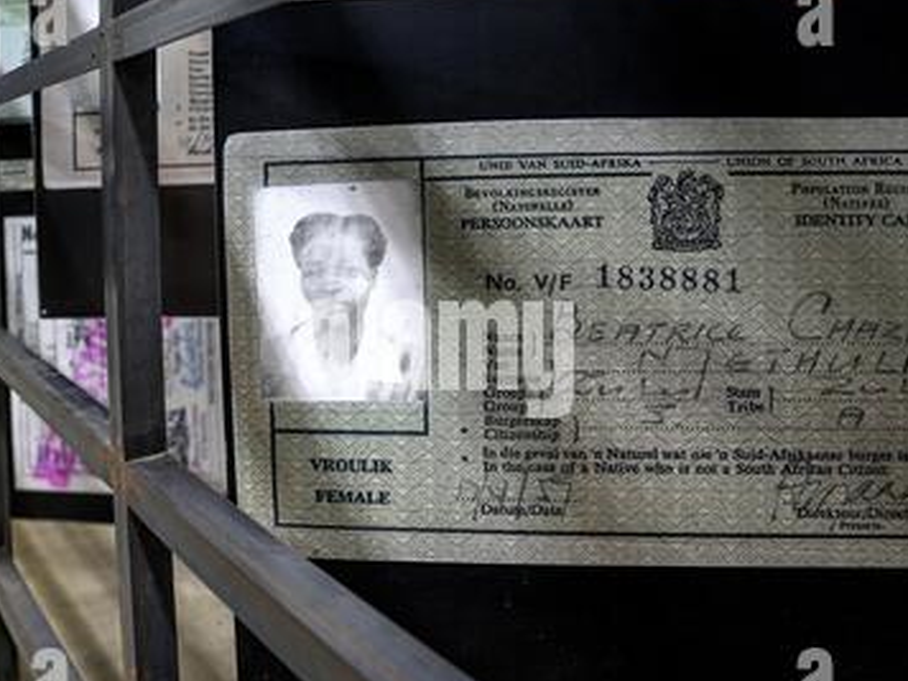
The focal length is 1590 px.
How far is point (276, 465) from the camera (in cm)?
153.5
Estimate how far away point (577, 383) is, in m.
1.46
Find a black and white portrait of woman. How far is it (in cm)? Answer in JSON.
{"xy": [343, 292], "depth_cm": 150.1}
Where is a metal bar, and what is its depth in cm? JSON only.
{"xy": [314, 615], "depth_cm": 125.2}
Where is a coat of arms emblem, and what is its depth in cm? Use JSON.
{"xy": [684, 212], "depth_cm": 143.5}
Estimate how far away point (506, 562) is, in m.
1.50
